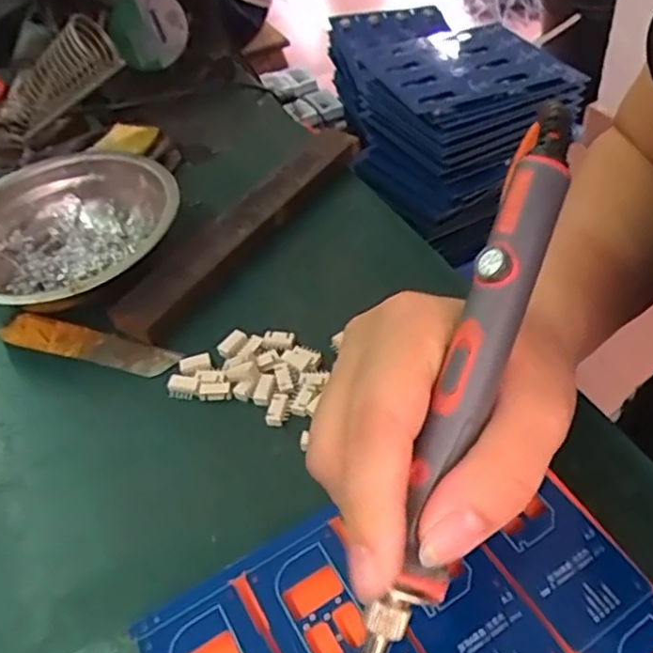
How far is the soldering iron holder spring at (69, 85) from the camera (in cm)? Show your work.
Endpoints: (0, 122), (108, 35)
Physical span ≈ 9.0 cm
Span in pixels = √((108 − 0)² + (122 − 35)²) = 139 px
Focal length ≈ 660 px
Depth = focal length × physical span ÷ span in pixels = 660 × 9.0 ÷ 139 = 42.7 cm
